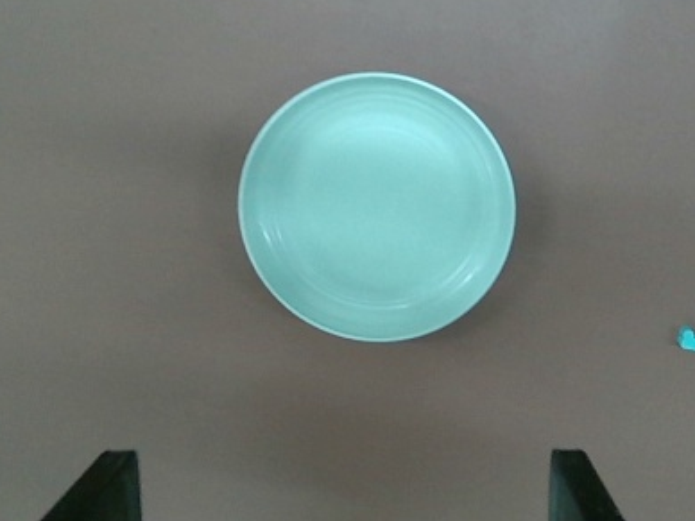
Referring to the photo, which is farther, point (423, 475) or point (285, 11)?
point (423, 475)

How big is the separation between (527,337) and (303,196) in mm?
204

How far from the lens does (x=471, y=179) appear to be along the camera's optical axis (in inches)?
19.65

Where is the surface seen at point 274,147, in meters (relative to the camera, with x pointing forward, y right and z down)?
(0.497, -0.051, -0.082)

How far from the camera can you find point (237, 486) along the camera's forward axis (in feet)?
1.987

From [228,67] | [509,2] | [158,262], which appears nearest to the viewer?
[509,2]

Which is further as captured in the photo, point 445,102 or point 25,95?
point 25,95

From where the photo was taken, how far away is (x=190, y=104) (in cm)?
51.0

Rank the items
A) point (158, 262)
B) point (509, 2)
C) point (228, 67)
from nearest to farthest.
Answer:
point (509, 2) < point (228, 67) < point (158, 262)

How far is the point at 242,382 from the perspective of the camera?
1.888ft

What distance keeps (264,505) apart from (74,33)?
40.7 cm

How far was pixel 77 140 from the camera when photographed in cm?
52.7

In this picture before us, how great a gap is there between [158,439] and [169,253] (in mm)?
164

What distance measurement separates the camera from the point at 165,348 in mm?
573

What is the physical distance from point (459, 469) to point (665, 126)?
31.6cm

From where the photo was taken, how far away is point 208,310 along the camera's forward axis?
1.833ft

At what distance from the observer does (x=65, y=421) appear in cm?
60.3

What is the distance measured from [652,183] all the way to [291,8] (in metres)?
0.291

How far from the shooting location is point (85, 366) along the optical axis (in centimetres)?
58.5

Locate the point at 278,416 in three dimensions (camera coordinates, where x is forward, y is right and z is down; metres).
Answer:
(0.581, -0.055, 0.125)

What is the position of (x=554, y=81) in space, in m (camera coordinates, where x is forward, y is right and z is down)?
(0.477, 0.147, -0.127)

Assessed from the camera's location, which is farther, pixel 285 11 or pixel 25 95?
pixel 25 95

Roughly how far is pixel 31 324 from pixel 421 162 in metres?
0.340
